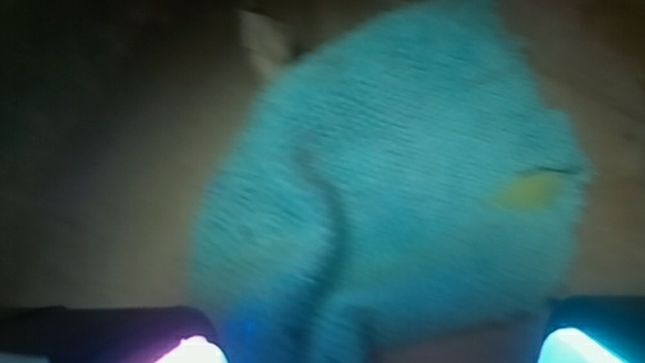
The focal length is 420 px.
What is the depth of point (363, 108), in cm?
9.8
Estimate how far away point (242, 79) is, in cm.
12.2
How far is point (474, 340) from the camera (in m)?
0.11
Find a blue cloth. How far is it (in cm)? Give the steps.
Position in the image: (354, 233)
Opposite edges: (245, 129), (455, 329)
Size in pixels = sqrt((455 - 245)^2 + (329 - 129)^2) = 290 px
Physical size: about 6.8 cm
Distance = focal length * physical size / size in pixels = 420 * 6.8 / 290 = 9.8 cm
